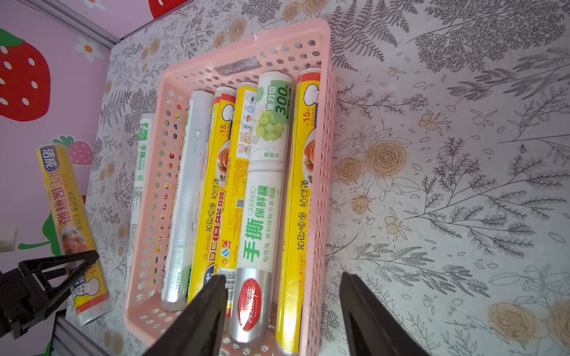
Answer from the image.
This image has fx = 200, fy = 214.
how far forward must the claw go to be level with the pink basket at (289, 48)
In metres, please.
0.191

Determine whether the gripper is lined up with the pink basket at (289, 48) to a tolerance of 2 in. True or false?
False.

